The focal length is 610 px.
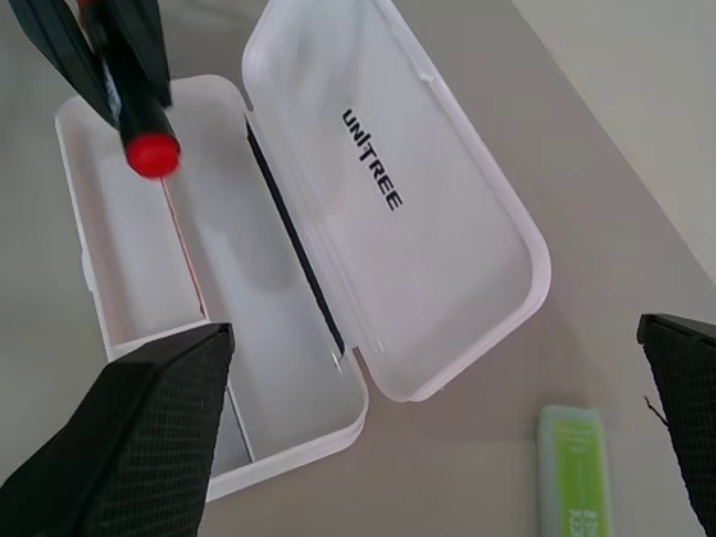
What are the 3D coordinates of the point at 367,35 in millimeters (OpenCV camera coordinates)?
(4, -90, 235)

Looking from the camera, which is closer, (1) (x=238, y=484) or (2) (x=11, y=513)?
(2) (x=11, y=513)

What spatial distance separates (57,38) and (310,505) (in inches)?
7.29

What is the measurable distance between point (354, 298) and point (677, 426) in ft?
0.55

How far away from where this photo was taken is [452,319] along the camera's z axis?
0.649 feet

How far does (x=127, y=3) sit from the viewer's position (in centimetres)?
22.1

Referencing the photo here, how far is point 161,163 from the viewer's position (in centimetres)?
21.2

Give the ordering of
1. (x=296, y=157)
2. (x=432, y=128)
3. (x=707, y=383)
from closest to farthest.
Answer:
(x=707, y=383), (x=432, y=128), (x=296, y=157)

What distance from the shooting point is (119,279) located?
26.2 centimetres

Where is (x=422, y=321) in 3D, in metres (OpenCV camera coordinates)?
(0.023, 0.019, 0.211)

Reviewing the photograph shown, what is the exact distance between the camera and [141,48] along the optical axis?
0.722 ft

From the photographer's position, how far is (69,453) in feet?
0.21

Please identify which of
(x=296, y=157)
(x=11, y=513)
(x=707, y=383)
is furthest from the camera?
(x=296, y=157)

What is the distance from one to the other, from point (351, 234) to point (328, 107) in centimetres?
5.6

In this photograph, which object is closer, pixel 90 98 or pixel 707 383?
pixel 707 383

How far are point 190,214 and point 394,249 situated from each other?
10.7cm

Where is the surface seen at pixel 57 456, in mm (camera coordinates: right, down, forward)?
(-31, 20, 63)

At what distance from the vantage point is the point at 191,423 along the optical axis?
8.3 centimetres

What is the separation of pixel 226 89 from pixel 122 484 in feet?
0.92

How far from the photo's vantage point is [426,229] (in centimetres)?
20.9

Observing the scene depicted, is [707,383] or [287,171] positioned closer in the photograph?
[707,383]

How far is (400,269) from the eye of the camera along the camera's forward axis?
0.727 ft

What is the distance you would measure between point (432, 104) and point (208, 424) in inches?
5.75
